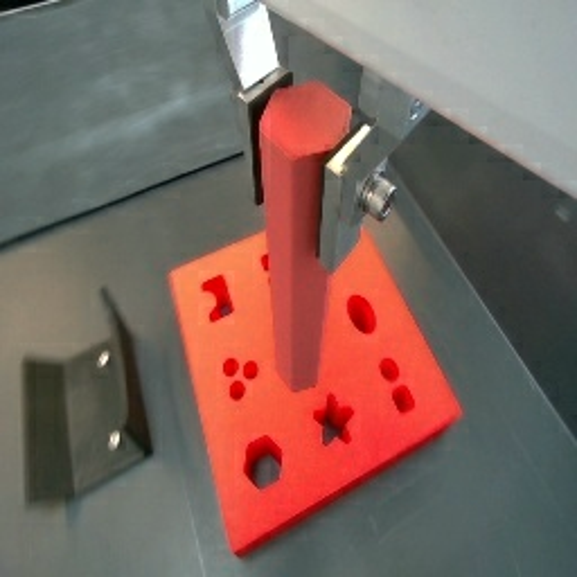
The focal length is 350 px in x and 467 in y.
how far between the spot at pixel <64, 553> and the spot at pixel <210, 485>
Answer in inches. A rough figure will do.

6 inches

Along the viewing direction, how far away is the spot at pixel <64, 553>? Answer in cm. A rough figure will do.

33 centimetres

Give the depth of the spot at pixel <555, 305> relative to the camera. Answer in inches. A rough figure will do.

14 inches

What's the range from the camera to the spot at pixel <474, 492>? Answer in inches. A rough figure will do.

14 inches

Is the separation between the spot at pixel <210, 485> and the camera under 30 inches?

yep

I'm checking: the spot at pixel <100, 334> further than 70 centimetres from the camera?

nope

